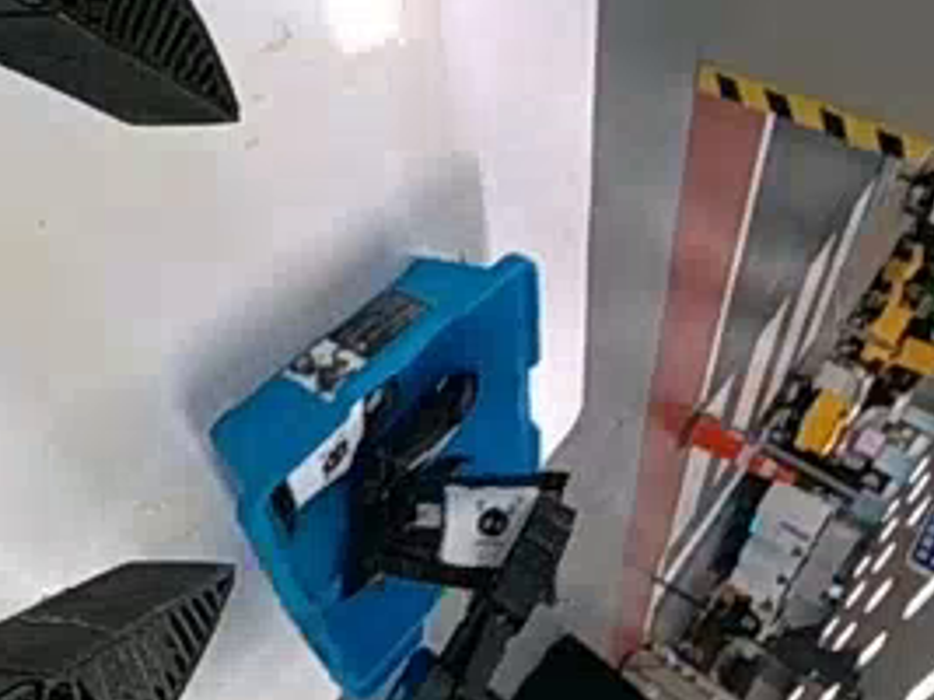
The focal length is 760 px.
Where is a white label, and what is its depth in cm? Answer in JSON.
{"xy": [487, 512], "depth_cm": 50.0}
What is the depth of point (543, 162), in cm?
58.5
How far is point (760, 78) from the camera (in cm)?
248.4
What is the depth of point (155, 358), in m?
0.37
